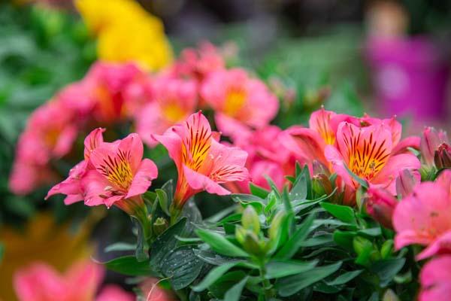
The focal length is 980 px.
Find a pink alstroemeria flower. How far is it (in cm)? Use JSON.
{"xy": [201, 159], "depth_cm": 62.4}
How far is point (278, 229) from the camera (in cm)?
56.7
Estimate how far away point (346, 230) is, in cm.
59.9
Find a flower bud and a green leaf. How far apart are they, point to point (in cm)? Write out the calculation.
Flower bud: pixel (380, 205), depth ~ 56.3 cm
Green leaf: pixel (304, 279), depth ~ 56.9 cm
Difference across the image ~ 6.1 cm
Depth difference = 56.9 - 56.3 = 0.6 cm
Total distance = sqrt(difference across the image**2 + depth difference**2) = sqrt(6.1**2 + 0.6**2) = 6.1 cm
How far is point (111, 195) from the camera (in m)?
0.616
